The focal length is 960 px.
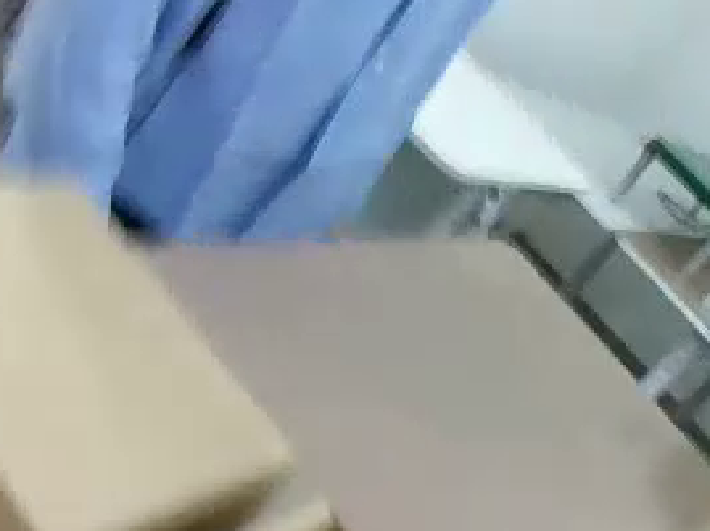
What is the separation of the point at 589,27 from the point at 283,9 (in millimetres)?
2711

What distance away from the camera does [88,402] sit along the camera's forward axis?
486mm

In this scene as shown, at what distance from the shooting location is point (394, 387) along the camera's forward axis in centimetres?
85.9

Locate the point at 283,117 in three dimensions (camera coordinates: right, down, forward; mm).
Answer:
(-63, -133, 849)

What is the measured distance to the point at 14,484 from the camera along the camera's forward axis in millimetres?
419

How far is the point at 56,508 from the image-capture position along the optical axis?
0.423 meters

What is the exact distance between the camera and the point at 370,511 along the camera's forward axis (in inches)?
27.66

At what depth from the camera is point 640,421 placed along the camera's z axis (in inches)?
44.01

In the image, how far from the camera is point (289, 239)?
0.957 metres

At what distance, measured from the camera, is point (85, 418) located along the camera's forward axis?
0.478 m

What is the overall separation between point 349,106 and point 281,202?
114 millimetres

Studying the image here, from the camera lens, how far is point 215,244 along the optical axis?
0.877m

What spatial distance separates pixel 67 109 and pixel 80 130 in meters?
0.021

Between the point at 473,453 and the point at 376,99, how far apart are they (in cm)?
34.1

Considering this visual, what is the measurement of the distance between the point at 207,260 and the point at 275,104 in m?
0.149

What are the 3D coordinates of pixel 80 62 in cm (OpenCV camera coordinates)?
(-20.6, -15.8, 69.9)

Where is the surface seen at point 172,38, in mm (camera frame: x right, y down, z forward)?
(-149, -190, 771)

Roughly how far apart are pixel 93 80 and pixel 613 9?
287.5 centimetres
